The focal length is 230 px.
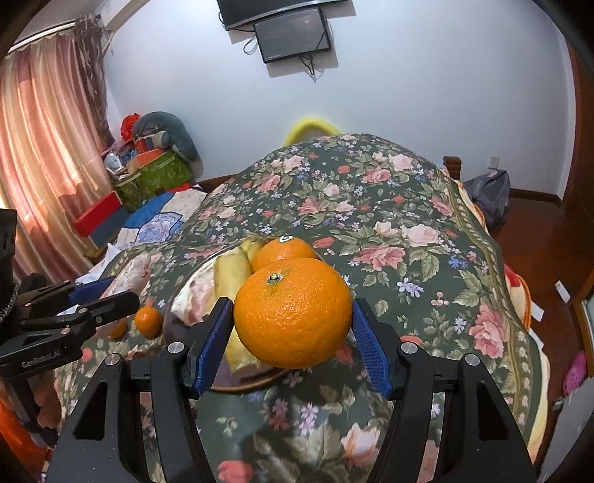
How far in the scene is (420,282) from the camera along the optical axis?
21.1cm

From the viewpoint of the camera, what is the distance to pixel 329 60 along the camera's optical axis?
3.157 feet

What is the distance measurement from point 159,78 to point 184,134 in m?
0.561

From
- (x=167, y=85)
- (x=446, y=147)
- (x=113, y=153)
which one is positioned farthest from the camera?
(x=113, y=153)

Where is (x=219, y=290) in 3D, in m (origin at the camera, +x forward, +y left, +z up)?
(0.189, 0.061, -0.038)

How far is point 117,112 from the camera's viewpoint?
1406mm

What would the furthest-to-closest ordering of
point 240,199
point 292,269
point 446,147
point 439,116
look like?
point 446,147 > point 439,116 > point 240,199 > point 292,269

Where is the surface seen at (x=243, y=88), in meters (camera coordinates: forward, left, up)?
(1.185, 0.296, 0.995)

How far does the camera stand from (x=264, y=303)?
3.88 inches

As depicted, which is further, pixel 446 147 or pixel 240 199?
pixel 446 147

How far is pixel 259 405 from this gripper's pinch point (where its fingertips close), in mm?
96

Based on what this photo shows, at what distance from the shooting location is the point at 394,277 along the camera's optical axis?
0.732ft

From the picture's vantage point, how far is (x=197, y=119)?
4.532 feet

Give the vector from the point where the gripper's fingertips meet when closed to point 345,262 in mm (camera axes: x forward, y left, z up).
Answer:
(128, -62, 18)

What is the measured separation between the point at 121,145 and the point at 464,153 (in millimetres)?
2549

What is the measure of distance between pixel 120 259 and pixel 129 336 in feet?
0.886

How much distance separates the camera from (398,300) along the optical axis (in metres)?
0.201

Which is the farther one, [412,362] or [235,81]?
[235,81]

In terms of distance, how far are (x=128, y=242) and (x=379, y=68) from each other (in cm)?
154.7

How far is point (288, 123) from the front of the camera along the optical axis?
1.298 meters

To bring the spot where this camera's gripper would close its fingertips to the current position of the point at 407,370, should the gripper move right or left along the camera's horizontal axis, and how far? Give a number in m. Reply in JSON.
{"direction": "right", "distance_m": 0.039}

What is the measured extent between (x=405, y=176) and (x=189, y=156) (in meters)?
1.570

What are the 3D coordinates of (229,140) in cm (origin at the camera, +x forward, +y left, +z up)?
(145.3, 42.5, 74.4)

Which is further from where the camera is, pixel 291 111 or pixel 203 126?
pixel 203 126

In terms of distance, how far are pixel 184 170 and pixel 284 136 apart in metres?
0.830

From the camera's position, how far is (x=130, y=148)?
1.369 m

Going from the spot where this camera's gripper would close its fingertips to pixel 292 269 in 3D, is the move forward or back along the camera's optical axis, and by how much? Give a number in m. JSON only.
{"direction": "back", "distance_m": 0.020}
